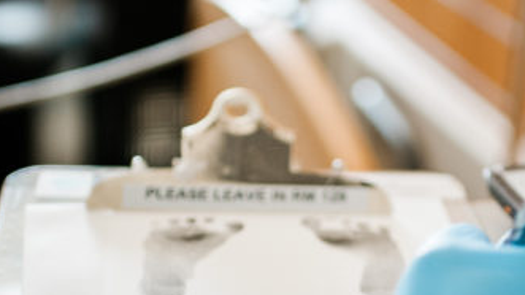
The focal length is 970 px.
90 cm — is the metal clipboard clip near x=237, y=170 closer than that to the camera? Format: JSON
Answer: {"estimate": true}
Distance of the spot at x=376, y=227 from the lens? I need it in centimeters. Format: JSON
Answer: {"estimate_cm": 50.4}
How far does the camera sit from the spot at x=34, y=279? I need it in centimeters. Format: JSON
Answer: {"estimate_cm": 45.5}
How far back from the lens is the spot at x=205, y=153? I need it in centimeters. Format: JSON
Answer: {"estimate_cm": 51.1}
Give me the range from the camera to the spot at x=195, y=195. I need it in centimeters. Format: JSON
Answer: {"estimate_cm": 50.2}
